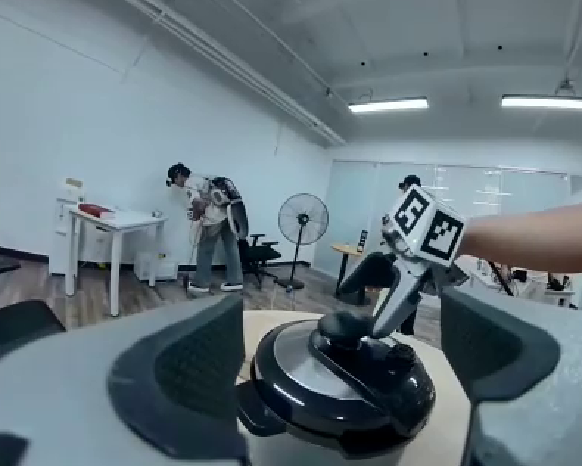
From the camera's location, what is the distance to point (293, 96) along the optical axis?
3.374 meters

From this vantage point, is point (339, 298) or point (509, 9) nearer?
point (509, 9)

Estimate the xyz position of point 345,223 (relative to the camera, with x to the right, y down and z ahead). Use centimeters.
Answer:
(107.5, -17.4, 436.0)

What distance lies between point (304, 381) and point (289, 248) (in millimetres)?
4226

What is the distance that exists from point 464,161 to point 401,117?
5.117ft

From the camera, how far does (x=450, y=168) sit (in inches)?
118.49

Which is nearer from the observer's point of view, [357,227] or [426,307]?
[426,307]

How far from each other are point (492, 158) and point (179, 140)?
4739 mm

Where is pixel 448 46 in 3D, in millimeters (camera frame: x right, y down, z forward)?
(2092, -2550, 1859)

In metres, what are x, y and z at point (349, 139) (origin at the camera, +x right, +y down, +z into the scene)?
(1.228, -2.011, 4.372)

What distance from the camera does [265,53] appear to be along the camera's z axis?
2.815 meters

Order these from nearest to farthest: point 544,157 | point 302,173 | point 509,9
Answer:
point 509,9 → point 544,157 → point 302,173

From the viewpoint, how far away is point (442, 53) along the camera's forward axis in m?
2.034

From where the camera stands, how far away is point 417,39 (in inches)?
77.87

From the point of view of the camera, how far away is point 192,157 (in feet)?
9.452

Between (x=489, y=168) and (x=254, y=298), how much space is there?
13.209 ft

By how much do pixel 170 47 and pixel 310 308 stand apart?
148.84 inches

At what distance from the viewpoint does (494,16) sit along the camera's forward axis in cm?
108.6

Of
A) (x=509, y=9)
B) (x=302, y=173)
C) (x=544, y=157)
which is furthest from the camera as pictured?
(x=302, y=173)

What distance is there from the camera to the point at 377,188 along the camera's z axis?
390.8 cm

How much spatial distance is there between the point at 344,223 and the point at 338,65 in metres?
3.040

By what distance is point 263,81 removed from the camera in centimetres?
262.2

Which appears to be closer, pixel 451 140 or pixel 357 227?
pixel 451 140
